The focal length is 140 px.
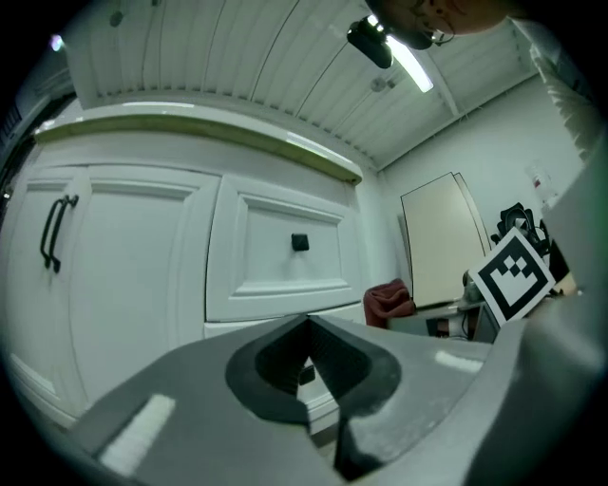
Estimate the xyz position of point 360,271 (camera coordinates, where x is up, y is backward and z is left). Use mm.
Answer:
(-65, -317, -131)

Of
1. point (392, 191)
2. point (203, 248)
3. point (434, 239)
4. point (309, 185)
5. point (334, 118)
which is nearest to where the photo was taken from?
point (203, 248)

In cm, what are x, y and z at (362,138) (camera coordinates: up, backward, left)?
(186.0, -208.2, -102.5)

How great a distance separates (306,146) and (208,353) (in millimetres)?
367

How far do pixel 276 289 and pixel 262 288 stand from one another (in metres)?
0.022

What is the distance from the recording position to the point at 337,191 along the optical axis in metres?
0.357

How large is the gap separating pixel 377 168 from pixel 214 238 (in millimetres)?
3232

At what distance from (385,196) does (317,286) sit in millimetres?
2832

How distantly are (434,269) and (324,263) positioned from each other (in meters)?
1.913

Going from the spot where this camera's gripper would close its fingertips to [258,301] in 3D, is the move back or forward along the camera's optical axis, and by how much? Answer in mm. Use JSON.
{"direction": "forward", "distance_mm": 84}

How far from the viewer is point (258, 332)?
0.076m

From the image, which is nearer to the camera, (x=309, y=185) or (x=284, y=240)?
(x=284, y=240)

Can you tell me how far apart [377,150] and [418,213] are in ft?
4.977

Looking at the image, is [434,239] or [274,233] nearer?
[274,233]

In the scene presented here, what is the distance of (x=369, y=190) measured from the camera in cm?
225.2

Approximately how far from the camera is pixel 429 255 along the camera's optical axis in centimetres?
145.2

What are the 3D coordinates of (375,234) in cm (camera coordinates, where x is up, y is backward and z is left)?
(12.6, -198.4, -105.8)

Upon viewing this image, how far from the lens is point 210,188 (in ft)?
0.654

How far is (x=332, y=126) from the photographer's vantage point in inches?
75.81

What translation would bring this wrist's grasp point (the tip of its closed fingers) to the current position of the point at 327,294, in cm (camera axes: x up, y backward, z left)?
(-4.2, -14.4, -3.5)

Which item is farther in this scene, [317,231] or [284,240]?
[317,231]

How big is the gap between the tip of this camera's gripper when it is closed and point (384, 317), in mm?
107

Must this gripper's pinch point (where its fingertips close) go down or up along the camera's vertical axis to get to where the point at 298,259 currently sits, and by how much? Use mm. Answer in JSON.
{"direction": "up", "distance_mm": 24}

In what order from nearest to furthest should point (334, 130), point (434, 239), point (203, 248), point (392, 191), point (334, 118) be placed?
1. point (203, 248)
2. point (434, 239)
3. point (334, 118)
4. point (334, 130)
5. point (392, 191)

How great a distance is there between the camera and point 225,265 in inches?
7.30

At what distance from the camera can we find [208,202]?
0.635 ft

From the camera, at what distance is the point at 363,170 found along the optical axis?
2.372 metres
